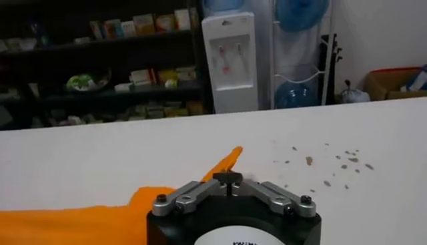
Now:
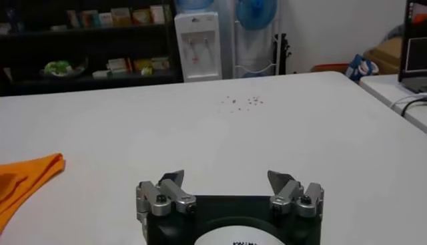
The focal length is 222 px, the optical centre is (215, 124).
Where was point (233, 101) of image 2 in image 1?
[308, 160]
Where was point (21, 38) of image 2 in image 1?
[48, 53]
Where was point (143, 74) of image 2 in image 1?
[167, 86]
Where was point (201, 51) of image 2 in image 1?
[233, 59]
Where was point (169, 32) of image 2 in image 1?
[195, 39]
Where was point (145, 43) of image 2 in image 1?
[170, 52]
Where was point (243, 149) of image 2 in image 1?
out of view
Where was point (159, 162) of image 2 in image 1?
out of view
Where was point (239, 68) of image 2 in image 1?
[278, 77]
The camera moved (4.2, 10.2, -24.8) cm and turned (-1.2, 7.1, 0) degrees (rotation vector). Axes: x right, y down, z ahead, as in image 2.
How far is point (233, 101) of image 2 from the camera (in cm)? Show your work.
Match in image 1: (308, 160)
Lens distortion: small
Without the rotation = (308, 160) rotated by (1.2, -7.1, 0) degrees = (277, 154)
Disparity in y = 154 − 101 = 53 px
Pixels from centre = 154 − 124 = 30 px
Depth = (focal length × move down − pixels from centre × move ahead) ÷ disparity = (222 × 10.2 − 30 × (-24.8)) ÷ 53 = (2264.4 − (-744)) ÷ 53 = 3008.4 ÷ 53 = 56.8 cm
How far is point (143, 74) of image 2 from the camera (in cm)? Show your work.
Match in image 1: (167, 86)
Lens distortion: small
Without the rotation = (167, 86) rotated by (1.2, -7.1, 0) degrees = (137, 80)
Disparity in x = 137 − 143 = -6 px, too small to triangulate
Estimated depth ≈ 176.4 cm
